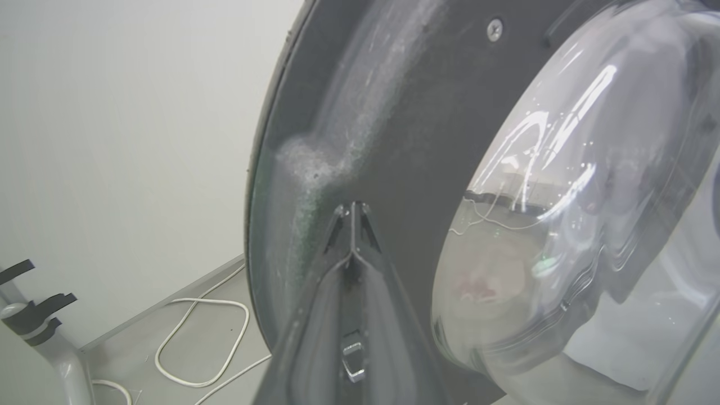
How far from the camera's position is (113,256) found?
0.676m

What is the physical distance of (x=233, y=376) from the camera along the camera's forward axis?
2.097 feet

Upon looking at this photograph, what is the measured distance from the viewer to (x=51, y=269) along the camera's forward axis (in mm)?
576

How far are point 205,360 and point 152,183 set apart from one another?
46.4cm

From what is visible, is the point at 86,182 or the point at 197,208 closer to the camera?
the point at 86,182

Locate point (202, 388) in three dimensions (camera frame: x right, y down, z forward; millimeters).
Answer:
(-353, 445, 614)

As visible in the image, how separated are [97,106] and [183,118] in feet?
0.543

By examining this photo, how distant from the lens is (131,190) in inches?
25.78

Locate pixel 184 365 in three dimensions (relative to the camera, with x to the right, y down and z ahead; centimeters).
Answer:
(-43.1, 42.6, 67.1)

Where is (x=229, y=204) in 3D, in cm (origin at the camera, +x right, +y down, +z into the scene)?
(-38.3, 3.0, 83.1)

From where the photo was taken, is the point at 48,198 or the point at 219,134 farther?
the point at 219,134

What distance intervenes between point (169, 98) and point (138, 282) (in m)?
0.501

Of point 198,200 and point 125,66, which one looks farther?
point 198,200

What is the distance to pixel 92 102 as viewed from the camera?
545 mm

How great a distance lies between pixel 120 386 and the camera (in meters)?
0.620

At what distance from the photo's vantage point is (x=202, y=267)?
0.847 m

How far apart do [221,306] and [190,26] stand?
2.505 ft

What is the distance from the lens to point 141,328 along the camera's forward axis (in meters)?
0.785

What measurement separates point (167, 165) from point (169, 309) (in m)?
0.475

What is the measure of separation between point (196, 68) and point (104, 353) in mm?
795

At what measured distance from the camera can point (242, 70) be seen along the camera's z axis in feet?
2.340
